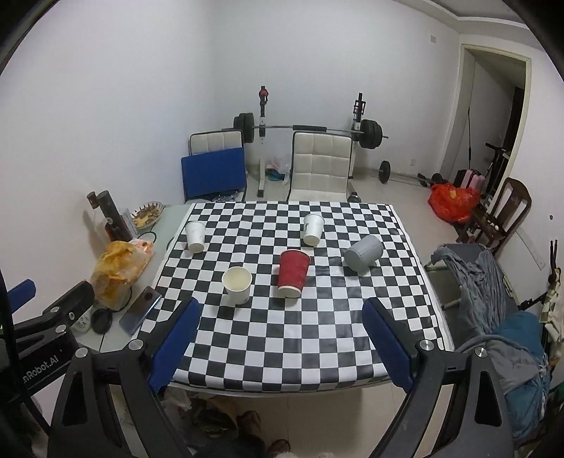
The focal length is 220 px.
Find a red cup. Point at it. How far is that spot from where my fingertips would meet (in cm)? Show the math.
Where the fingertips would meet: pixel (282, 299), depth ≈ 12.9 cm
Red cup: pixel (294, 261), depth ≈ 59.5 cm
Ahead = object depth - fingertip depth = 59.5 - 12.9 = 46.6 cm
Right of the fingertips ≈ 3.8 cm
Down from the fingertips ≈ 2.5 cm
Total distance = √(ahead² + right² + down²) = √(46.6² + 3.8² + 2.5²) = 46.8 cm
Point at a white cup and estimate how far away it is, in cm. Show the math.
Pixel: (238, 279)
Edge pixels: (223, 285), (250, 285)
Apparent size = 250 - 223 = 27 px
Actual size ≈ 6.8 cm
Distance from the camera = focal length × actual size / apparent size = 220 × 6.8 / 27 = 55.4 cm
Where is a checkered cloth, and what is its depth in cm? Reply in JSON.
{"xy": [277, 344], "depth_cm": 50.1}
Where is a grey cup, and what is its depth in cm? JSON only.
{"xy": [367, 250], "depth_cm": 63.0}
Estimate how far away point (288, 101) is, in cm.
209.4
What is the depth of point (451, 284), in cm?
144.6
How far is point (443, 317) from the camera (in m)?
0.52
